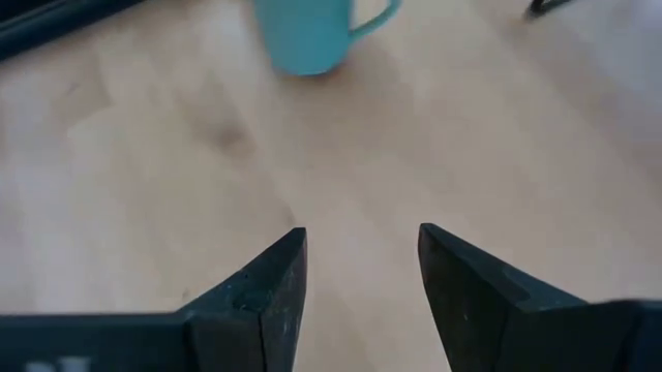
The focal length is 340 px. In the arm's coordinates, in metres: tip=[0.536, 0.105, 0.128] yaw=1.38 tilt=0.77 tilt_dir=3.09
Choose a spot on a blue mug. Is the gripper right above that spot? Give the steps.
Blue mug: at (308, 36)
Spot straight below the gripper: (368, 285)
Offset right in the picture ~ -0.036 m
Offset up in the picture ~ 0.170 m
Picture right, in the arm's axes = (cos(yaw), sin(yaw)) = (cos(1.38), sin(1.38)) = (0.190, 0.982)
Picture up, in the arm's axes = (-sin(yaw), cos(yaw)) = (-0.982, 0.190)
Move = offset right * picture right + offset up * picture up = -0.036 * (0.190, 0.982) + 0.170 * (-0.982, 0.190) = (-0.174, -0.003) m
Target = tip + move = (0.536, 0.105) + (-0.174, -0.003) = (0.362, 0.102) m
Distance to move = sqrt((-0.174)**2 + (-0.003)**2) = 0.174 m
Lined up (within 0.02 m)? 0.174 >= 0.02, so no
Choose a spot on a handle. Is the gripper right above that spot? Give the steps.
Handle: at (378, 21)
Spot straight below the gripper: (368, 285)
Offset right in the picture ~ 0.016 m
Offset up in the picture ~ 0.203 m
Picture right, in the arm's axes = (cos(yaw), sin(yaw)) = (cos(1.38), sin(1.38)) = (0.190, 0.982)
Picture up, in the arm's axes = (-sin(yaw), cos(yaw)) = (-0.982, 0.190)
Move = offset right * picture right + offset up * picture up = 0.016 * (0.190, 0.982) + 0.203 * (-0.982, 0.190) = (-0.196, 0.054) m
Target = tip + move = (0.536, 0.105) + (-0.196, 0.054) = (0.340, 0.159) m
Distance to move = sqrt((-0.196)**2 + 0.054**2) = 0.203 m
Lined up (within 0.02 m)? 0.203 >= 0.02, so no
